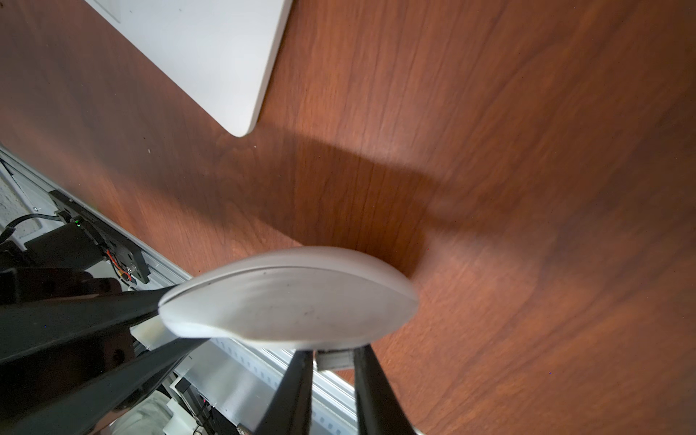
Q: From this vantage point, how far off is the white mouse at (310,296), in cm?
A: Relative to the camera, the white mouse at (310,296) sits at a depth of 8.7 centimeters.
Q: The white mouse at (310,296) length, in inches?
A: The true length of the white mouse at (310,296), not its pixel size, is 4.1 inches.
